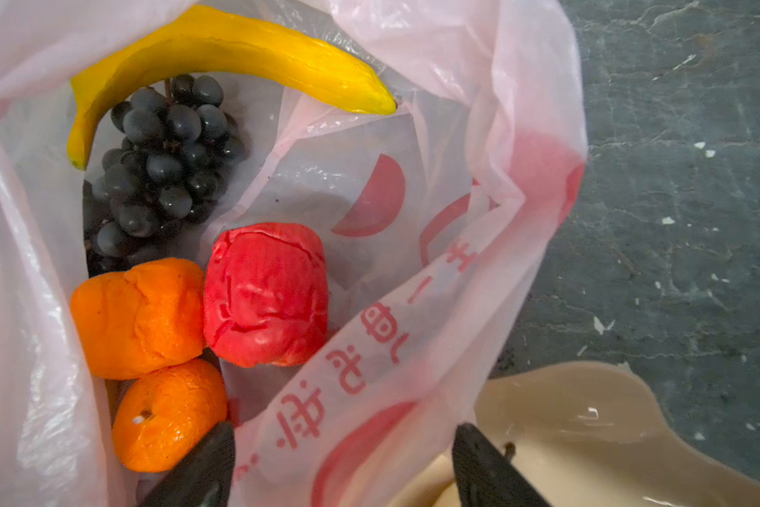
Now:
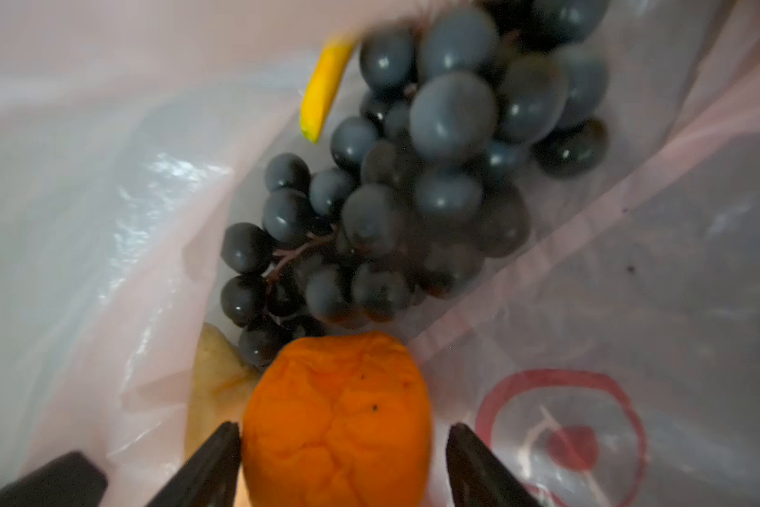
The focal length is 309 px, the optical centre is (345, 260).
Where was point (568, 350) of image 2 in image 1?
hidden
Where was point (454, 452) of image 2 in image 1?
on the gripper
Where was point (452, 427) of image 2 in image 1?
on the gripper
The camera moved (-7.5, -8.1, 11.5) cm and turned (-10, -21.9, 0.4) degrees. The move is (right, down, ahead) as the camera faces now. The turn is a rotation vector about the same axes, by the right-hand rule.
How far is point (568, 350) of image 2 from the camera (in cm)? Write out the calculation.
In image 1: hidden, so can't triangulate
Depth: about 10.5 cm
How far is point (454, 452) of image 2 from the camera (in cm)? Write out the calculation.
In image 1: it moves with the camera, so can't triangulate
Depth: about 9.2 cm
